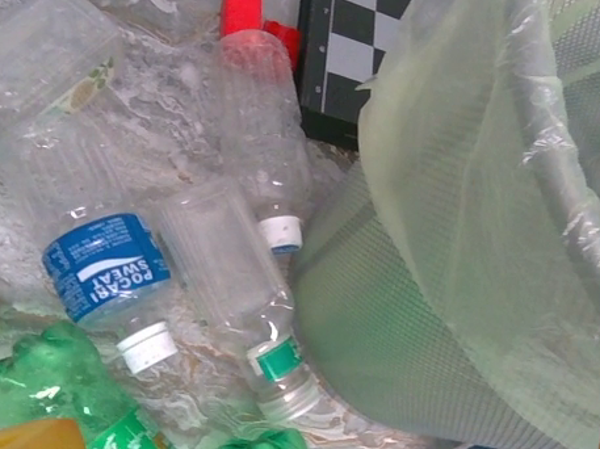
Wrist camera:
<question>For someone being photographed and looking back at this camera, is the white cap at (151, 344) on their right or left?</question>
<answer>Right.</answer>
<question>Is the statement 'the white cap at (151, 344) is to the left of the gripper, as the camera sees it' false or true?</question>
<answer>True.</answer>
